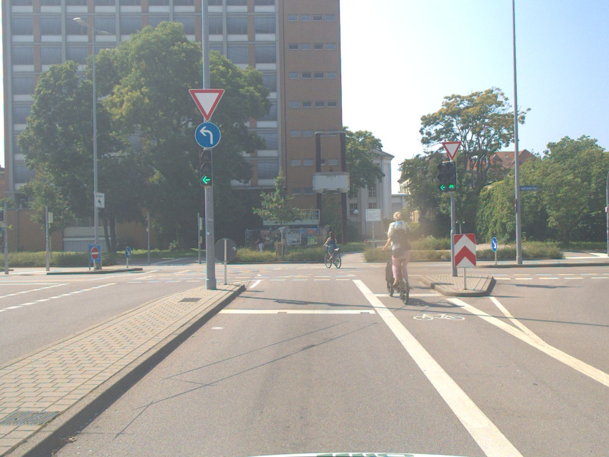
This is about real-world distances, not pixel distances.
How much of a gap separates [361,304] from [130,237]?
192 ft

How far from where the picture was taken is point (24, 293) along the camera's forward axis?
58.2 ft

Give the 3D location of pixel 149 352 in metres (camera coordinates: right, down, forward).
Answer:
(-1.75, 1.34, 7.06)

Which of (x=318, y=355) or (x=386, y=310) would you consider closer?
(x=318, y=355)

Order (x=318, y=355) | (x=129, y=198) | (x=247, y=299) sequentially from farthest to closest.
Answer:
(x=129, y=198), (x=247, y=299), (x=318, y=355)

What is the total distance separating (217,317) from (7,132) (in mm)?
79292

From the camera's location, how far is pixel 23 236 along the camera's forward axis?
68.1 m

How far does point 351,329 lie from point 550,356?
9.97 feet

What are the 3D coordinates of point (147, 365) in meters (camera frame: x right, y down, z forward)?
(-1.66, 1.38, 6.60)

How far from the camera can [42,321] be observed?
11.0 metres

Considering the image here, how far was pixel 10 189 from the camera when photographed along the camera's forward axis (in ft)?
262

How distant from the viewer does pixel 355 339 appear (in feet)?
28.1

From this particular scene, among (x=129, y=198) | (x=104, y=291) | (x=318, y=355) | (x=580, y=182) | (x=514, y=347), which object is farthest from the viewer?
(x=129, y=198)

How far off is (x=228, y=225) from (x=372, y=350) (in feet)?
173

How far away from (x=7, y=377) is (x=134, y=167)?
1830 inches

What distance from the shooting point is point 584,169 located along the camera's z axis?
140ft

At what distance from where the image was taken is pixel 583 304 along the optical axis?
12196 mm

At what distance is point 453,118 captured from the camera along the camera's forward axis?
227 feet

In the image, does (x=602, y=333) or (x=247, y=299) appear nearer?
(x=602, y=333)

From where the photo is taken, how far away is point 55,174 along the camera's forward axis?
53.9 metres

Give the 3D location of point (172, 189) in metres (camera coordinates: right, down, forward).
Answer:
(-11.12, -3.13, 52.50)

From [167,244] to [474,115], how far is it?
116ft

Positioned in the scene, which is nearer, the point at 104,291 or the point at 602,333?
the point at 602,333
